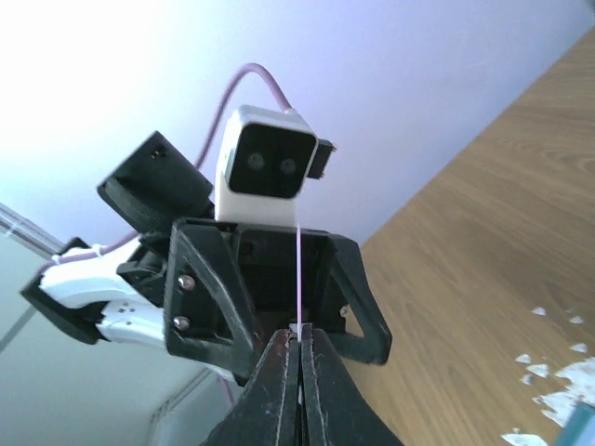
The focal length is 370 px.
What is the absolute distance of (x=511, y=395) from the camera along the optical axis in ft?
1.081

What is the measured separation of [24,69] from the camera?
1.854ft

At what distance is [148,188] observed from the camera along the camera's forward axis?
0.246 m

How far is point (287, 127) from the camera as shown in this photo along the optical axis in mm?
181

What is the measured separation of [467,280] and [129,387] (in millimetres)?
847

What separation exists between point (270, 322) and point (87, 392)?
925 millimetres

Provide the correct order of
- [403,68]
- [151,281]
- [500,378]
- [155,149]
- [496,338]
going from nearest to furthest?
[155,149] < [151,281] < [500,378] < [496,338] < [403,68]

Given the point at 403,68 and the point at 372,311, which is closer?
the point at 372,311

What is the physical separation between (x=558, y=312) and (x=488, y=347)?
0.242 feet

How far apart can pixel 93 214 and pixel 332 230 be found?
460 millimetres

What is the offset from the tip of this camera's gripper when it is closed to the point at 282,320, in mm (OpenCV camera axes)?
(-10, 23, 117)

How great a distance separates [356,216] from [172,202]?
52.4 centimetres

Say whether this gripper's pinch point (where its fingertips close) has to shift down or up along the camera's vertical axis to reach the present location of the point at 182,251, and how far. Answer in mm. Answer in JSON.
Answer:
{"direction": "up", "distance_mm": 20}

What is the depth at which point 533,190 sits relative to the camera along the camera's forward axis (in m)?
0.469

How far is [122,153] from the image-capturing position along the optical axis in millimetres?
636

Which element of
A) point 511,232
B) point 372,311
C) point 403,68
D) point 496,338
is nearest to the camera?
point 372,311

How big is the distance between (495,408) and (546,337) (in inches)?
3.23

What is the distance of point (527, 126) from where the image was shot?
559mm

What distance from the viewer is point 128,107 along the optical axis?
1.995 ft

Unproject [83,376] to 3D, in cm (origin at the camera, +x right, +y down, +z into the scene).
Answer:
(-52.5, 37.1, 87.5)

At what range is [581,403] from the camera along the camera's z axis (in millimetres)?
287

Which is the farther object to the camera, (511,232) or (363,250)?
(363,250)

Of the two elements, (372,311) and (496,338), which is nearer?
(372,311)

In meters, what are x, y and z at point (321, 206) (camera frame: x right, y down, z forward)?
(0.044, -0.035, 0.723)

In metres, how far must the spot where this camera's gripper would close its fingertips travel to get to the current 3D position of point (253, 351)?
0.038

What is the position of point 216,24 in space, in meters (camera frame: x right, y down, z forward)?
(-0.133, -0.320, 0.578)

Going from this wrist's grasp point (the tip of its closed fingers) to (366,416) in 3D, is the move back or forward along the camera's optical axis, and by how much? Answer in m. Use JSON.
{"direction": "back", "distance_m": 0.041}
